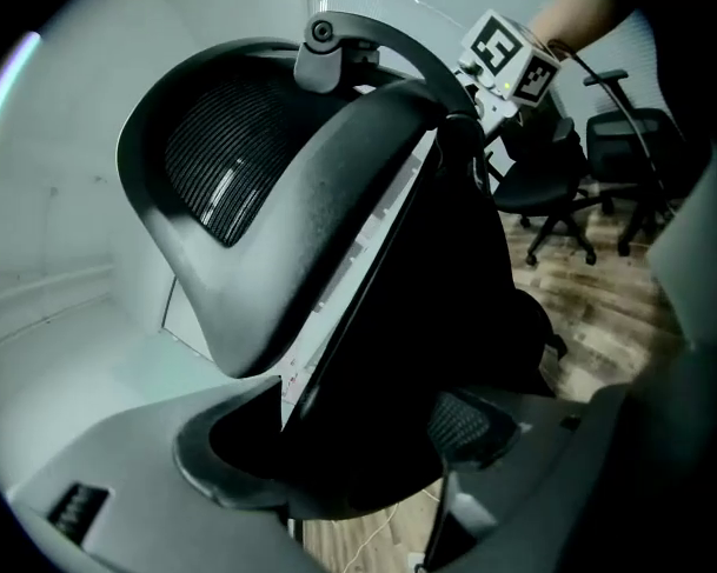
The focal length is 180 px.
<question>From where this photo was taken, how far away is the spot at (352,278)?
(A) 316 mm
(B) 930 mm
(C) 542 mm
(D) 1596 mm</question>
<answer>(D) 1596 mm</answer>
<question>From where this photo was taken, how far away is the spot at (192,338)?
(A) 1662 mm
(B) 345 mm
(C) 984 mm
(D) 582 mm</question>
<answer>(A) 1662 mm</answer>
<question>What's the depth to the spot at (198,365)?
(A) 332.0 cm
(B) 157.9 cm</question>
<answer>(B) 157.9 cm</answer>
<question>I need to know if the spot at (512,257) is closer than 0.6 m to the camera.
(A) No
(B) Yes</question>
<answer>(A) No</answer>
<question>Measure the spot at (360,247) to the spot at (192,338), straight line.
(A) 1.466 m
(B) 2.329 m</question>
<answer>(B) 2.329 m</answer>
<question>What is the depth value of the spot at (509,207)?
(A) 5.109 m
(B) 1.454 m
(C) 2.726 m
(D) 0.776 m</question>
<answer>(D) 0.776 m</answer>
